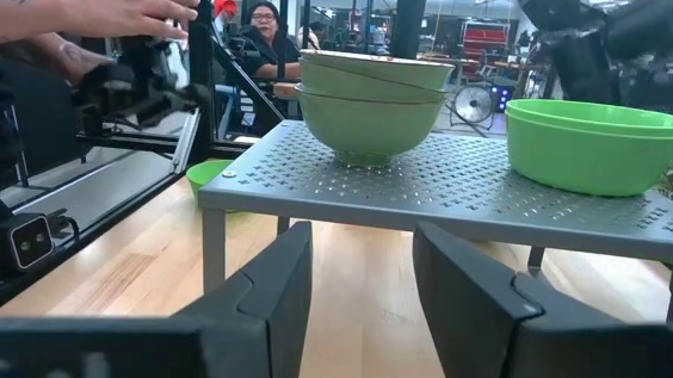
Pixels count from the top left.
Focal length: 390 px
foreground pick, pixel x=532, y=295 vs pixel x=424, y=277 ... pixel x=532, y=295
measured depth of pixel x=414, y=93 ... 276 millimeters
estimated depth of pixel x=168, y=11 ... 404 millimeters
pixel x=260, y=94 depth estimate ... 856 millimeters
